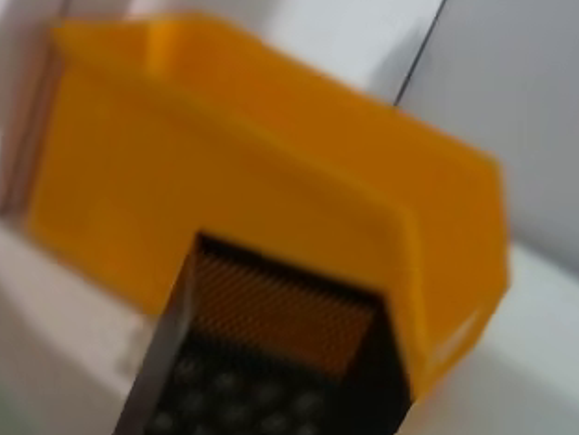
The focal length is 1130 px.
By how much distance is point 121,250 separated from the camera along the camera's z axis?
0.521 meters

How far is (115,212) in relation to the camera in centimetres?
51.6

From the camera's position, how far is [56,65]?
21.44 inches

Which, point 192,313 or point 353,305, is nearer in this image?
point 192,313

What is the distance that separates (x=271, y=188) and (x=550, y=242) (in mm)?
420

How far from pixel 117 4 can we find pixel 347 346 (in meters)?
0.241

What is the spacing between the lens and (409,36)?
2.773 ft

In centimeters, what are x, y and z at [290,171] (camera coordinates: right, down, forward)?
(0.0, -1.9, 46.5)

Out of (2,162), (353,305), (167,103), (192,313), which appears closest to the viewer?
(192,313)

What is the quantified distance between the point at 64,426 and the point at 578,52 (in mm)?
515

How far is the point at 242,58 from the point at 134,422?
28.4 centimetres

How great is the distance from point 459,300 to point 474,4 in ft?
1.117

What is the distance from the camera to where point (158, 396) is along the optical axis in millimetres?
332

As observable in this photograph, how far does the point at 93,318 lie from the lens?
0.508 m

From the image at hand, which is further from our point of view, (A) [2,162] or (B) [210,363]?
(A) [2,162]

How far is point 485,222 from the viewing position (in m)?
0.568

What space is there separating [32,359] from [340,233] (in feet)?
0.450

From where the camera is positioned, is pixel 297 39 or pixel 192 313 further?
pixel 297 39

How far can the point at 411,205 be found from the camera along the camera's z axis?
581 mm

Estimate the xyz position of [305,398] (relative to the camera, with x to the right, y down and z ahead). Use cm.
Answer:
(0.5, 5.4, 33.3)

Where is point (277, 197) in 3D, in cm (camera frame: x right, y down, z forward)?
(-0.5, -0.8, 47.3)

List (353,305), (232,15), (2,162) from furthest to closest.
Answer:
(232,15), (2,162), (353,305)

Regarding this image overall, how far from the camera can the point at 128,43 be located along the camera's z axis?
554 millimetres
